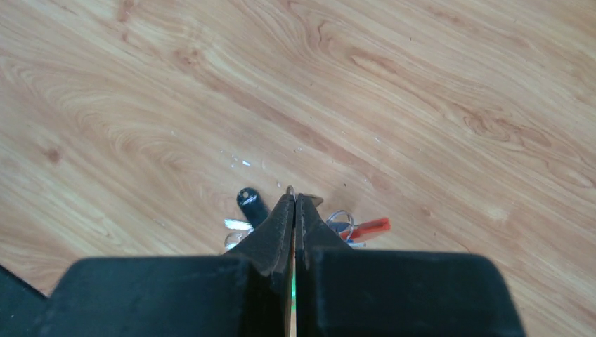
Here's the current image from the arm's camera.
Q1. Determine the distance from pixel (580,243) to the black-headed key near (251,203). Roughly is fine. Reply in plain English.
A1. The distance from pixel (580,243) to the black-headed key near (251,203) is 30 centimeters.

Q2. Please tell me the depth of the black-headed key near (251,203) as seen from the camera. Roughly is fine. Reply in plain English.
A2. The depth of the black-headed key near (251,203) is 29 centimeters.

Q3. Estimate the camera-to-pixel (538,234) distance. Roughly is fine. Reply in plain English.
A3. Pixel (538,234) sits 28 centimeters from the camera.

